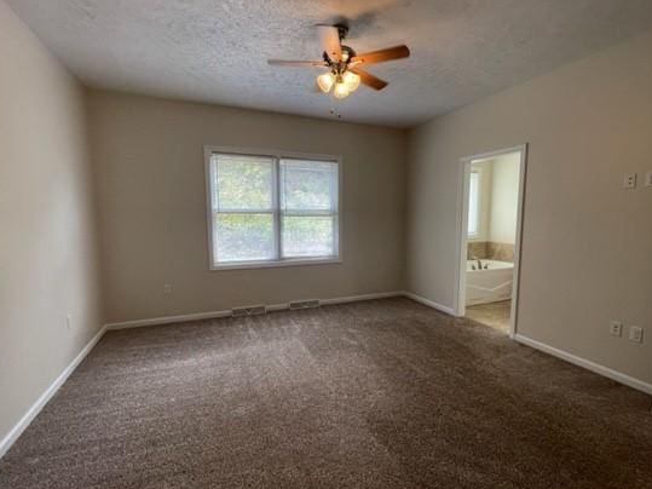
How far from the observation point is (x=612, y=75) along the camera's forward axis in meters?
2.42

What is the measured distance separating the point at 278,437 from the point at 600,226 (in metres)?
2.95

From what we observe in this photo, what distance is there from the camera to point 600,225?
8.32 ft

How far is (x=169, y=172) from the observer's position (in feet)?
12.6

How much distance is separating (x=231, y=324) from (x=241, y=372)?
1215mm

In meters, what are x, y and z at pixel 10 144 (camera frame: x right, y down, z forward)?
(-1.98, -0.63, 2.10)

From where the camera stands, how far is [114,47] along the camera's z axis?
266cm

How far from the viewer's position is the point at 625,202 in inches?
93.3

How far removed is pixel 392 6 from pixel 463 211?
8.48ft

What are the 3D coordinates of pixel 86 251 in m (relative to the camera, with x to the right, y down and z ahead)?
(-2.40, 0.07, 3.30)

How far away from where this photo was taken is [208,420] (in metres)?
2.11

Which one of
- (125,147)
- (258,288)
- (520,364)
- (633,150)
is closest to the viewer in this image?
(633,150)

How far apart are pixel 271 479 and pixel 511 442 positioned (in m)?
1.40

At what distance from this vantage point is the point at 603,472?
1.58 m

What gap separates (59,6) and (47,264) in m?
1.77

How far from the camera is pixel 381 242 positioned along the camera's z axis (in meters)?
4.98

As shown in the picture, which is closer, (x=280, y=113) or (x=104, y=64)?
(x=104, y=64)

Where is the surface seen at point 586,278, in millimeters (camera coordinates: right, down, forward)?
(2271, 301, 2656)

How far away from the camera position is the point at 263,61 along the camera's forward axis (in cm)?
281

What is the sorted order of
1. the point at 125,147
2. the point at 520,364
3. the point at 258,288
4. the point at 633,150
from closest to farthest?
the point at 633,150, the point at 520,364, the point at 125,147, the point at 258,288

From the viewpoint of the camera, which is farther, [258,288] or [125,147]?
[258,288]

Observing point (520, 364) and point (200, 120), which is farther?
point (200, 120)

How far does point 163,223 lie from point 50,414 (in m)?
2.18
